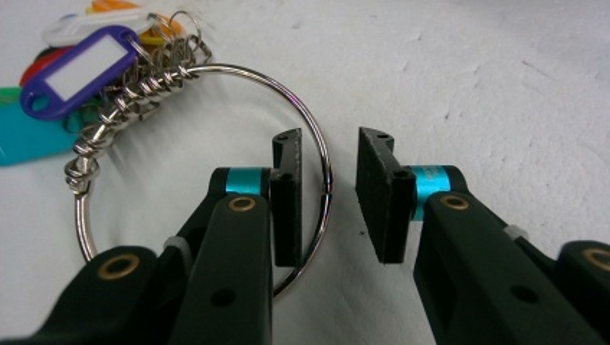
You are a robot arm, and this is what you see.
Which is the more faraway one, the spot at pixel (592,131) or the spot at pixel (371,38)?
The spot at pixel (371,38) is deeper.

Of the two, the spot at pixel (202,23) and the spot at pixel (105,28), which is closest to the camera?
Closer: the spot at pixel (105,28)

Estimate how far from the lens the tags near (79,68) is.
The tags near (79,68) sits about 11.3 cm away.

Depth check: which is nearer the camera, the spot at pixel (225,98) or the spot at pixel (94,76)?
the spot at pixel (94,76)

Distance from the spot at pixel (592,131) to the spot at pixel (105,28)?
About 18.3 cm.

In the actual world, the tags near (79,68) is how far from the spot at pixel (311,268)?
I get 10.9 cm.

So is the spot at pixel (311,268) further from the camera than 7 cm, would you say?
Yes

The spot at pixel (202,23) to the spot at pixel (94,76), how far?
Looks like 6.2 cm.

